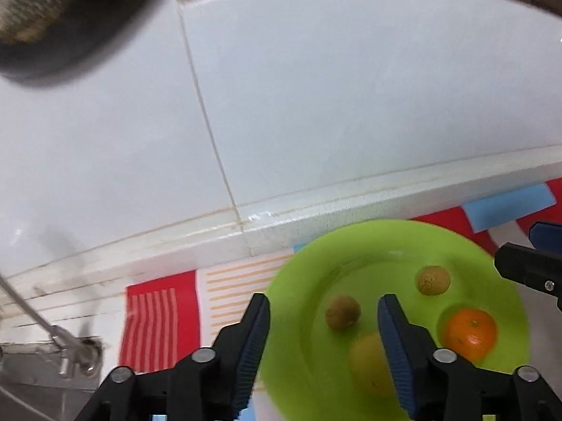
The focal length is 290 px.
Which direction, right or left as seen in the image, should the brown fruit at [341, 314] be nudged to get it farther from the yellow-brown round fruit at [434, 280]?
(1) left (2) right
(1) left
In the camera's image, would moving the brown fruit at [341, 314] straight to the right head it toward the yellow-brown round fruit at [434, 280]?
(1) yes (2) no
(1) yes
